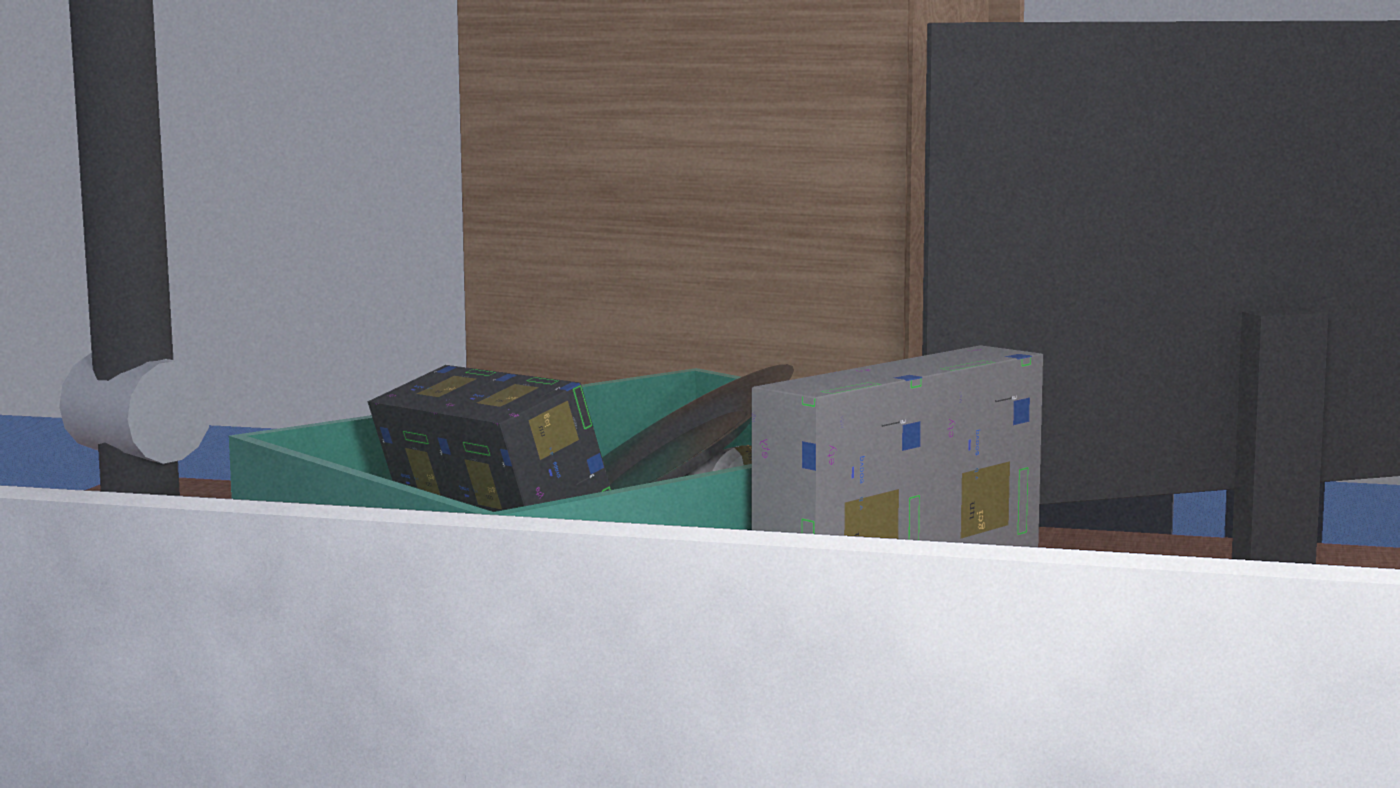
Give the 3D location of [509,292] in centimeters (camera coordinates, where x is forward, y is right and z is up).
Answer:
(184.7, -17.2, 9.2)

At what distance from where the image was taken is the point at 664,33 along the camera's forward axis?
68.19 inches

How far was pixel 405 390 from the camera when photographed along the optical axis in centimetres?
133.5

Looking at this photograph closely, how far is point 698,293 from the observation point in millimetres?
1757

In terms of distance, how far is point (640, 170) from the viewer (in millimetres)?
1764

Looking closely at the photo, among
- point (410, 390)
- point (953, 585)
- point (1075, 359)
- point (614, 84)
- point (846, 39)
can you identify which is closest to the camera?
point (953, 585)

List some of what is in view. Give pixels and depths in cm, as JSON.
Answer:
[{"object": "monitor", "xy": [1178, 251], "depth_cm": 145.2}, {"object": "plate", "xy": [689, 433], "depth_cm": 143.6}]

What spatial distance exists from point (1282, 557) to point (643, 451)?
1.549ft

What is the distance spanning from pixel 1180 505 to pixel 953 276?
4113mm

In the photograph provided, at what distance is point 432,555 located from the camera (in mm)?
800

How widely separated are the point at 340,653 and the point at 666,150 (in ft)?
3.242

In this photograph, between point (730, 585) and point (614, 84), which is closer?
point (730, 585)

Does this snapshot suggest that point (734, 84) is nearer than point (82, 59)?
No

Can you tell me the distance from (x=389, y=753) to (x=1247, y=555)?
846 mm

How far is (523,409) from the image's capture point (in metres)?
1.233

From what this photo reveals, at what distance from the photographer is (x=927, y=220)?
1393mm

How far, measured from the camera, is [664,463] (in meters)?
1.385

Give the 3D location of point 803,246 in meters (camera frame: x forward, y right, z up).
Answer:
(1.703, 0.086, 0.123)
